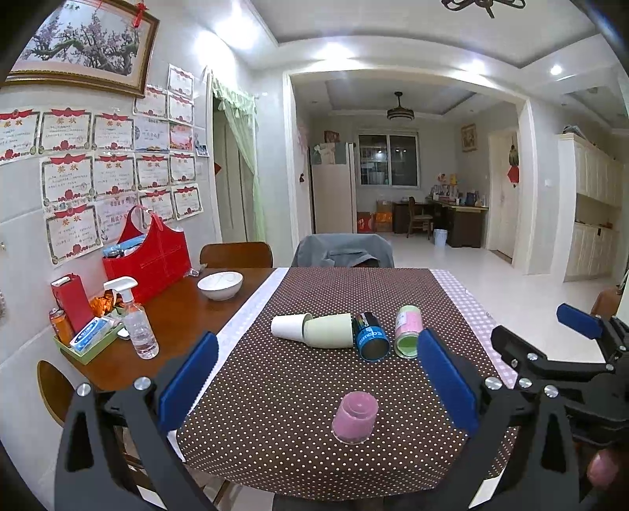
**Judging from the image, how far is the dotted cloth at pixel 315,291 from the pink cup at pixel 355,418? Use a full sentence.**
The direct distance between the dotted cloth at pixel 315,291 and the pink cup at pixel 355,418 works out to 56.8 cm.

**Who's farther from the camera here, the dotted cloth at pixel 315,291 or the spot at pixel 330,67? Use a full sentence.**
Between the dotted cloth at pixel 315,291 and the spot at pixel 330,67, the object deeper in the scene is the spot at pixel 330,67.

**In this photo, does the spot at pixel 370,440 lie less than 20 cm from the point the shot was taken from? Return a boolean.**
False

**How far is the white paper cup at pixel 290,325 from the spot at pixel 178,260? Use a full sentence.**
The segment joining the white paper cup at pixel 290,325 and the spot at pixel 178,260 has a length of 75.1 cm.

